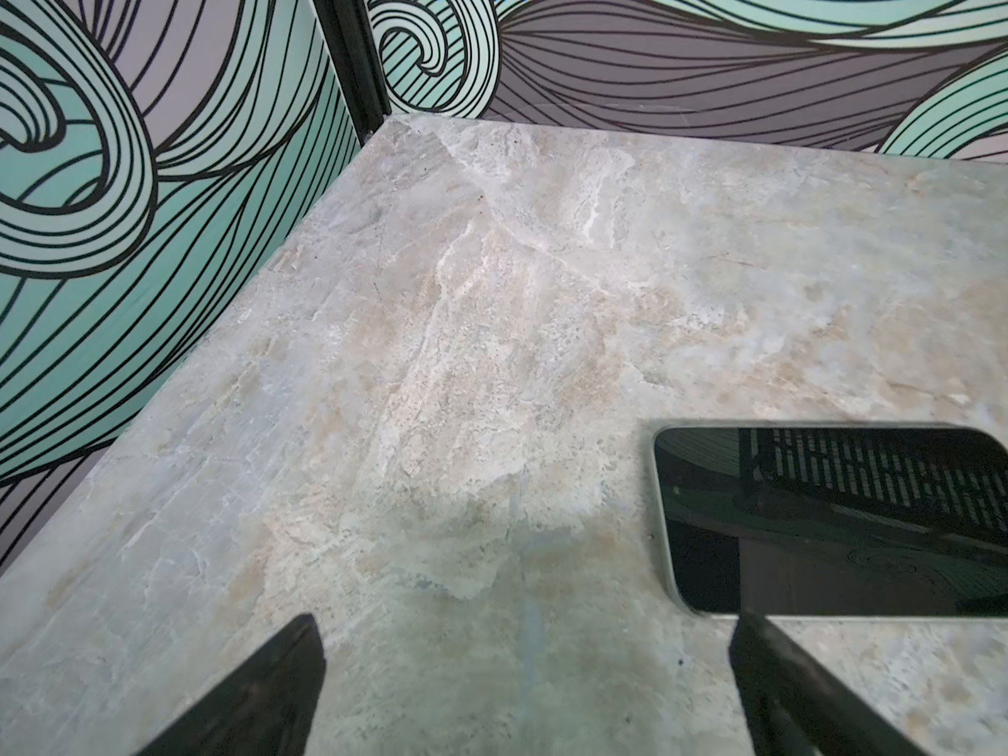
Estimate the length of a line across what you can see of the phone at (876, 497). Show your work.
Actual span ≈ 7.8 cm
Edges: (875, 617), (878, 425)
Span in the image = √((878 − 875)² + (617 − 425)²) = 192 px
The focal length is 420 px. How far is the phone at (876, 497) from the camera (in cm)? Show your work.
Distance from the camera = focal length × actual span ÷ span in the image = 420 × 7.8 ÷ 192 = 17.1 cm
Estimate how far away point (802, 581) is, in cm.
15.5
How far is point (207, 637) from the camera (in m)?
0.159
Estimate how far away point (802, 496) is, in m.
0.173
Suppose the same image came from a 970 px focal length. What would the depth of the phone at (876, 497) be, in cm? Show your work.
Distance from the camera = focal length × actual span ÷ span in the image = 970 × 7.8 ÷ 192 = 39.4 cm
